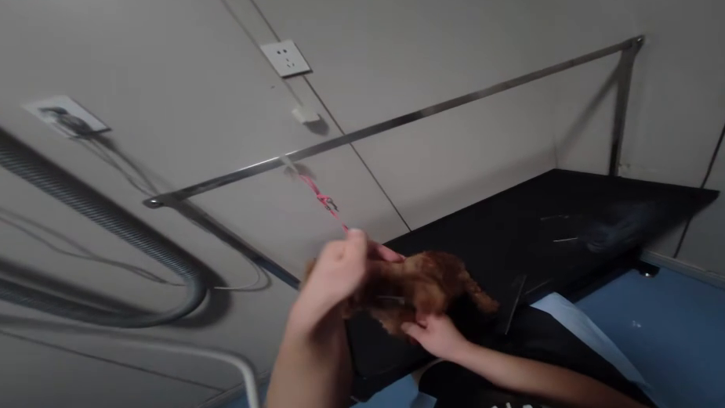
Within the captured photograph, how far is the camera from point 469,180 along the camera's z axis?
108.9cm

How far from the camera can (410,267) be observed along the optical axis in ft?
1.488

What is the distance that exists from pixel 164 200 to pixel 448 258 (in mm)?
615

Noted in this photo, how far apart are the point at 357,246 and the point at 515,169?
115.5 centimetres

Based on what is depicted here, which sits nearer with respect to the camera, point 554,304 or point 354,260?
point 354,260

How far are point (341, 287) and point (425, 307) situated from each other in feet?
0.541

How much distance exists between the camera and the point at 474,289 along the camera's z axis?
56.6 cm

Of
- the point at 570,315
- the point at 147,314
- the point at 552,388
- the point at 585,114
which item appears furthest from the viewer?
the point at 147,314

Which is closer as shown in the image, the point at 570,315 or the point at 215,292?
the point at 570,315

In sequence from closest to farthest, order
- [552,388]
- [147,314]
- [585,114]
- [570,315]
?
[552,388] < [570,315] < [585,114] < [147,314]

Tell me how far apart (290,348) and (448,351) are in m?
0.224

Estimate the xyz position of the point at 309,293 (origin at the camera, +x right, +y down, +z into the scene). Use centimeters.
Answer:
(-5.1, 11.8, 26.0)

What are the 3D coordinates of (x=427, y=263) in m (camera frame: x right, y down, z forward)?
(0.134, 0.166, 0.497)

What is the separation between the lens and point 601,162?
0.847 metres

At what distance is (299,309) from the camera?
0.260m

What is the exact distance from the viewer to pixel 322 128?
89.3 centimetres

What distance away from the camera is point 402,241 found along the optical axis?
1178 mm

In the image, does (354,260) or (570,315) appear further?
(570,315)

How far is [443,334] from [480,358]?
0.067 m

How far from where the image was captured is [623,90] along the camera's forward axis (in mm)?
652

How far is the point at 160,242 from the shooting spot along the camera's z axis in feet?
3.606

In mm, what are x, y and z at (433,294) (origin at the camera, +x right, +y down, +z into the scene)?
(101, 179, 339)

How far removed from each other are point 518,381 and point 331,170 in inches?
35.87
